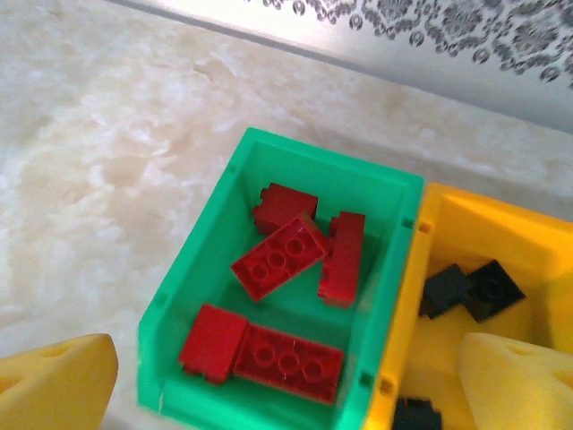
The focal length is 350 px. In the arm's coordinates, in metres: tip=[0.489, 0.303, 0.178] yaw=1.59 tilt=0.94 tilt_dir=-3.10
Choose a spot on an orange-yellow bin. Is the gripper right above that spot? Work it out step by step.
Orange-yellow bin: at (407, 296)
Where the gripper would land: (293, 383)
Offset right in the picture ≈ 0.061 m
Offset up in the picture ≈ 0.038 m
Picture right, in the arm's axes = (cos(yaw), sin(yaw)) = (cos(1.59), sin(1.59)) = (-0.019, 1.000)
Picture up, in the arm's axes = (-sin(yaw), cos(yaw)) = (-1.000, -0.019)
Move = offset right × picture right + offset up × picture up = 0.061 × (-0.019, 1.000) + 0.038 × (-1.000, -0.019) = (-0.039, 0.060) m
New position = tip + move = (0.489, 0.303) + (-0.039, 0.060) = (0.450, 0.363) m
Distance to move = √((-0.039)² + 0.060²) = 0.072 m
Lined up (within 0.02 m)? 0.072 ≥ 0.02, so no
